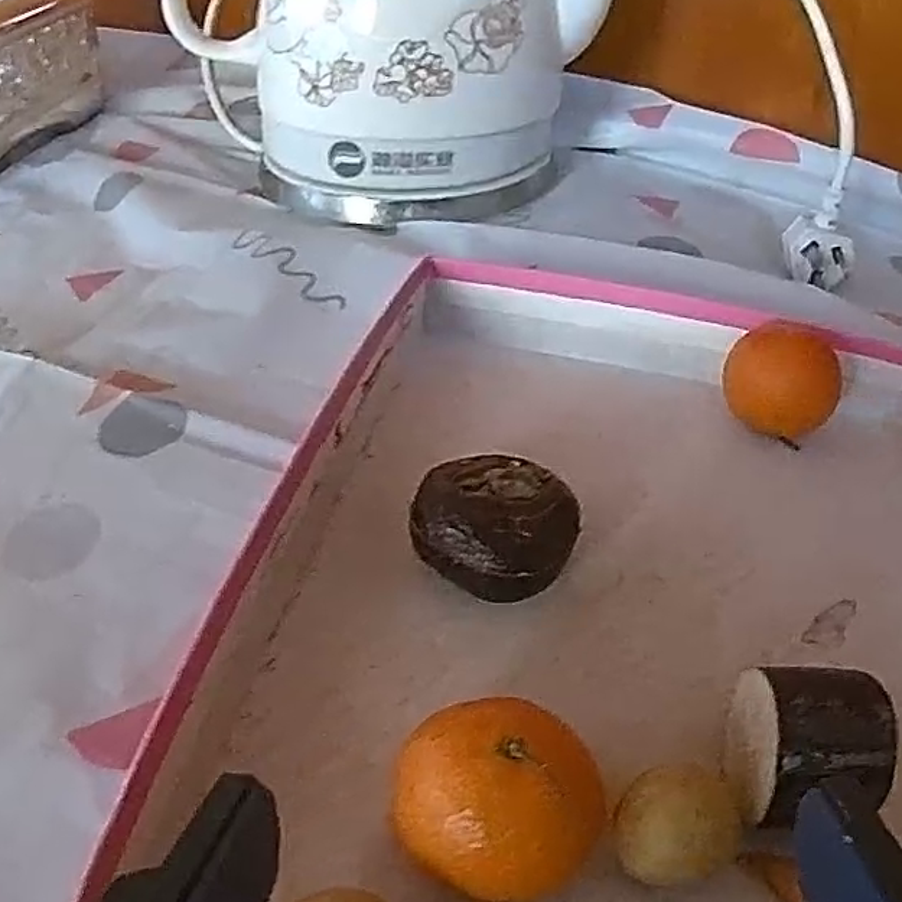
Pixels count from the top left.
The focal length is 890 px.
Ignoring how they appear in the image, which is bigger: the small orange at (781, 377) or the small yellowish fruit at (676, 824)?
the small orange
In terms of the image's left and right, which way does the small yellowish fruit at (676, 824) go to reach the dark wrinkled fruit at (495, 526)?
left
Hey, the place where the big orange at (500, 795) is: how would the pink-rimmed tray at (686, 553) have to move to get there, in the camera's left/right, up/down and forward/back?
left 49 millimeters, down 42 millimeters and back 94 millimeters
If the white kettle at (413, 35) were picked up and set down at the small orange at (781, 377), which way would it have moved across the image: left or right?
right
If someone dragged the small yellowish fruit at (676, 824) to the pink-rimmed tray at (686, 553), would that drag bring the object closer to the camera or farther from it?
farther
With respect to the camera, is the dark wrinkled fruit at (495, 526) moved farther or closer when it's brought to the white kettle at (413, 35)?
farther
